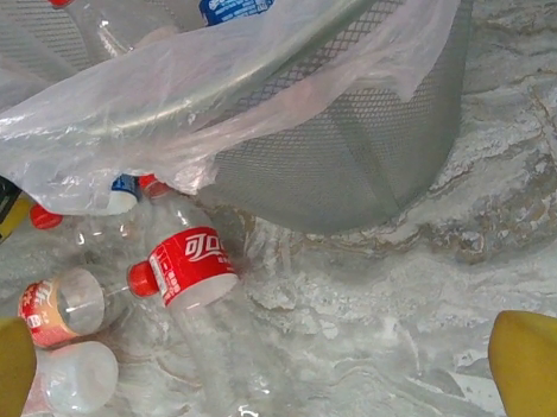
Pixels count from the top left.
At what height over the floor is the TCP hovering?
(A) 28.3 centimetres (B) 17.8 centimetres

A

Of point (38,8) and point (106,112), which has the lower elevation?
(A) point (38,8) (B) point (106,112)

A

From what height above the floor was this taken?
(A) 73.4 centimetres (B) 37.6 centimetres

B

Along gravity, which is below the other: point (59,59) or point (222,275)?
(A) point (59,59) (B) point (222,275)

B

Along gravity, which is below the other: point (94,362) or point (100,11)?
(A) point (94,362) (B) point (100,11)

A

